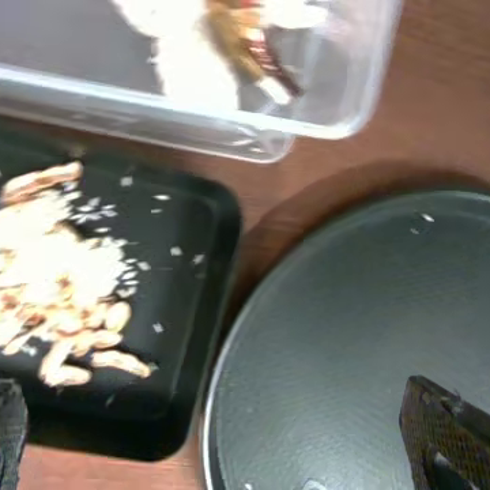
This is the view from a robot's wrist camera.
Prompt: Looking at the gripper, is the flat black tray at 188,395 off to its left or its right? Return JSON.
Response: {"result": "left"}

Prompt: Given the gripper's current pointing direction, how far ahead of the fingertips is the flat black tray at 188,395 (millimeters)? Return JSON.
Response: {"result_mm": 158}

